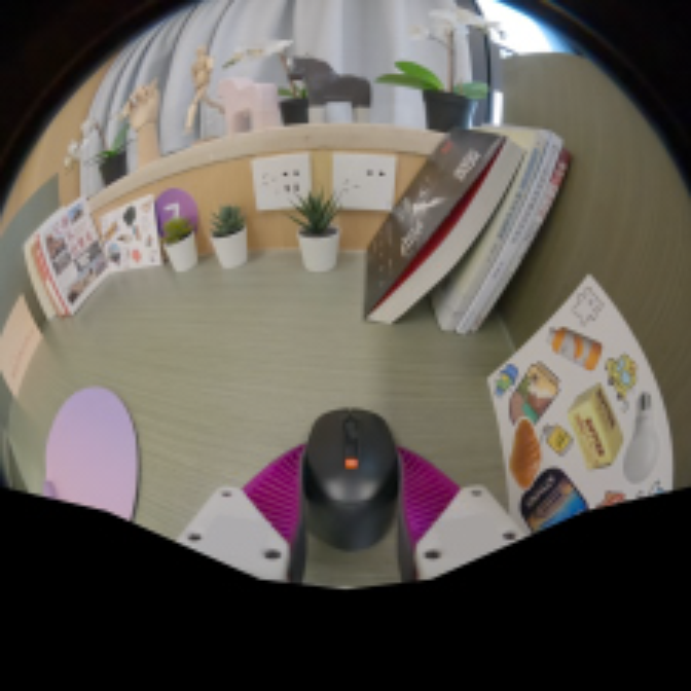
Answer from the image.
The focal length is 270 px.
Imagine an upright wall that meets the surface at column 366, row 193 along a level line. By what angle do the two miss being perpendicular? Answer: 88°.
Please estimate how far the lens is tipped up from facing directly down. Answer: 43°.
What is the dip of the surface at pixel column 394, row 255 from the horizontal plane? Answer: 64°.
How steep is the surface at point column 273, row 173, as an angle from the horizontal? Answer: 87°.
